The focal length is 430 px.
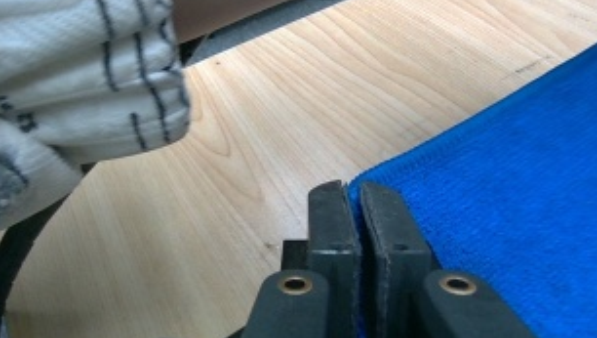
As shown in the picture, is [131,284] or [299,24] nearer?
[131,284]

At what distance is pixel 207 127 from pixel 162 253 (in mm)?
89

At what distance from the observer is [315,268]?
76mm

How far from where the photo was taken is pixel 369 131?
0.247 metres

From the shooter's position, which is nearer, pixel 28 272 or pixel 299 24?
pixel 28 272

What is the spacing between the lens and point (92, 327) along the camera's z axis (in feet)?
0.610

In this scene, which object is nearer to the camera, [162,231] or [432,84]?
[162,231]

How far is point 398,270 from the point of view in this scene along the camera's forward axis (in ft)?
0.243

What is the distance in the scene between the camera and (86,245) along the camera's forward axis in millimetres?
216

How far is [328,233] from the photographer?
83mm

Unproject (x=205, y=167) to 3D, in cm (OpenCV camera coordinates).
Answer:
(-5.2, -0.1, 24.3)

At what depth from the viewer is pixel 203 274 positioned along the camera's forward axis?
19.7cm

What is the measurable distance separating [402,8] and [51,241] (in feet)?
0.942

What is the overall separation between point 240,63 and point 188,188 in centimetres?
11.5

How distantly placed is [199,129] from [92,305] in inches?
4.61

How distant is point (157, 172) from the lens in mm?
244

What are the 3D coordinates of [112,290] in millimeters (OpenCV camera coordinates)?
(-87, 56, 197)
